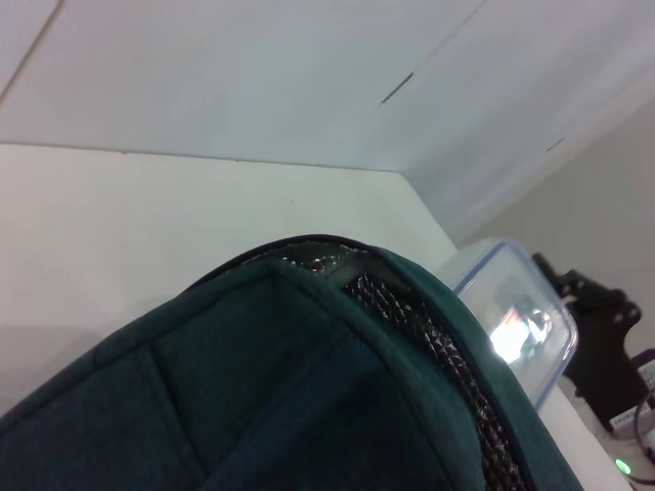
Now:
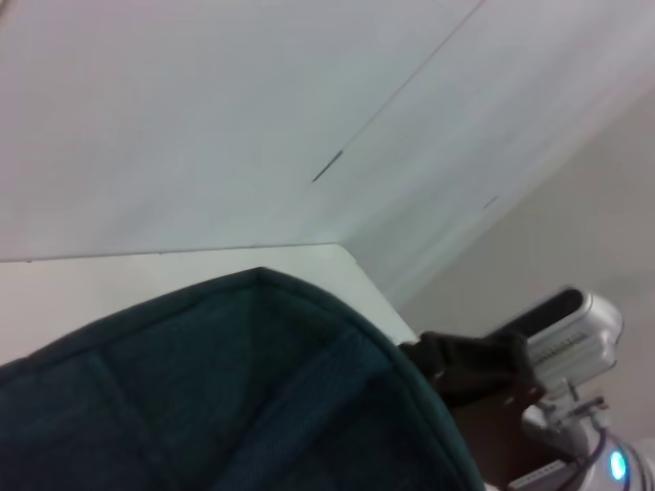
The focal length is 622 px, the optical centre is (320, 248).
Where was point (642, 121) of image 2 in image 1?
out of view
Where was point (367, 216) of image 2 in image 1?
[430, 147]
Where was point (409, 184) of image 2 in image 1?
[474, 116]
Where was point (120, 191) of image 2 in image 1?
[210, 95]
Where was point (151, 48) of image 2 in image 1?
out of view
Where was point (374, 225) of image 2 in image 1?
[435, 157]
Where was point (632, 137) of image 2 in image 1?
out of view
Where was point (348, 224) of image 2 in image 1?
[410, 153]
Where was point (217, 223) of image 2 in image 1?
[290, 138]
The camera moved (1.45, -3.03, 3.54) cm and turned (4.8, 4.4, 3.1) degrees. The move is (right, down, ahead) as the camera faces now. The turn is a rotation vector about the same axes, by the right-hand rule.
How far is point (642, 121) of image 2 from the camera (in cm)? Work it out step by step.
In image 1: out of view, so can't triangulate
Depth by eye ≈ 143.8 cm
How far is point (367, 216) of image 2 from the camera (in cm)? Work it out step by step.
In image 1: (430, 147)
Lens distortion: small
With the camera's turn undone = (430, 147) rotated by (-4.8, -4.4, -3.1) degrees = (376, 196)
Shift in y = 196 - 216 = -20 px
Pixels from centre = 196 - 248 = -52 px
Depth = (focal length * move down - pixels from centre * move ahead) / shift = (622 * (-3.03) - (-52) * 3.54) / (-20) = (-1884.66 - (-184.08)) / (-20) = -1700.58 / (-20) = 85.0 cm
